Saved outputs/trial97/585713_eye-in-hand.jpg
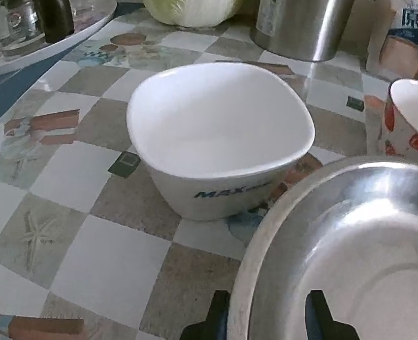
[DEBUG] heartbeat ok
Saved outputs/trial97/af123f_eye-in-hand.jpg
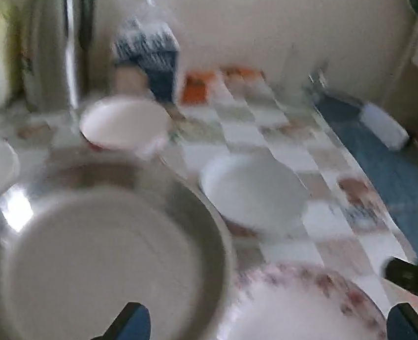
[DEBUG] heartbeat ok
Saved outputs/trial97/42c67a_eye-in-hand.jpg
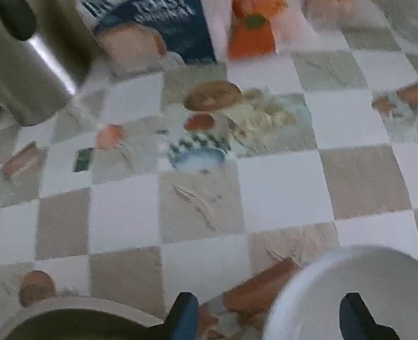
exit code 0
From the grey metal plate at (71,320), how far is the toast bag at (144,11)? 0.244 meters
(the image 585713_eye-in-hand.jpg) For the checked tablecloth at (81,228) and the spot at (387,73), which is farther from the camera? the spot at (387,73)
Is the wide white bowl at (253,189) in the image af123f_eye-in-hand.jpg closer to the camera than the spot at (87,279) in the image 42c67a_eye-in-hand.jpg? nope
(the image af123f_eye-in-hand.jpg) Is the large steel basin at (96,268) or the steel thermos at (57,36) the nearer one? the large steel basin
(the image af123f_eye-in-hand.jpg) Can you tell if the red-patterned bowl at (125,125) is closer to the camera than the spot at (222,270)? nope
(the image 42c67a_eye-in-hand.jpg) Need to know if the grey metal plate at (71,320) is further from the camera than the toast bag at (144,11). nope
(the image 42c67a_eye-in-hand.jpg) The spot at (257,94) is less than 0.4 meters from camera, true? yep
